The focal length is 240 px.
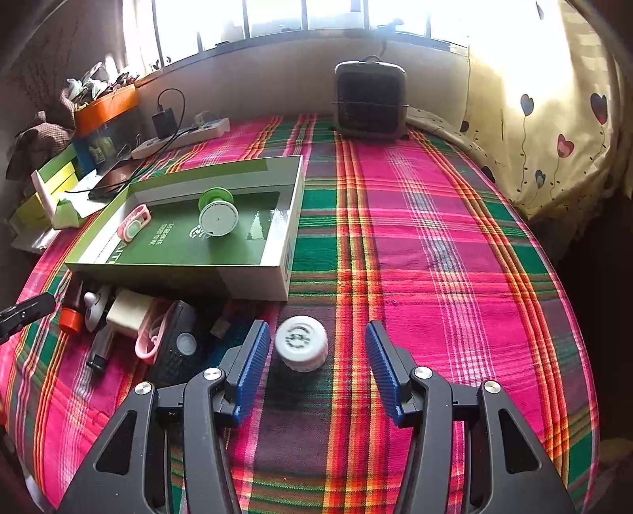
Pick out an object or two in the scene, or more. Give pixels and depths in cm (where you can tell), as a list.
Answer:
- small white jar [302,343]: 11.9 cm
- white charger plug [127,312]: 13.2 cm
- pink clip [135,223]: 21.6 cm
- red cap [71,316]
- green-and-white spool [218,214]: 18.8 cm
- heart-print curtain [554,131]

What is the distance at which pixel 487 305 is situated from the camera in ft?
0.47

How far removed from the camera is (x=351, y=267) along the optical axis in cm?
17.6

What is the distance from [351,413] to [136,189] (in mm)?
349

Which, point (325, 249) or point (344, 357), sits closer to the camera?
point (344, 357)

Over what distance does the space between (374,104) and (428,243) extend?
0.25 m

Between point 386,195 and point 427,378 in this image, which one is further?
point 386,195

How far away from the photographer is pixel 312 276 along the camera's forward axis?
6.76 inches

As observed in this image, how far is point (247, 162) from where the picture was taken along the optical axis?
23.2 cm

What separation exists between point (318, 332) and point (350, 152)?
0.28 m

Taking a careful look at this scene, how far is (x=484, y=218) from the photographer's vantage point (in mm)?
210

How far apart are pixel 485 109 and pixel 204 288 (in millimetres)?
607

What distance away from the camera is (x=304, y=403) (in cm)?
11.5

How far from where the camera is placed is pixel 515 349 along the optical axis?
11.7 centimetres

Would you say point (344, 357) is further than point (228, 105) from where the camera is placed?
No

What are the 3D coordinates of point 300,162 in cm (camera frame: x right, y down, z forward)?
(-1.4, -9.7, 21.5)

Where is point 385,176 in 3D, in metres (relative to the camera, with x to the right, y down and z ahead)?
(0.082, -0.104, 0.264)

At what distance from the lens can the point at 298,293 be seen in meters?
0.16
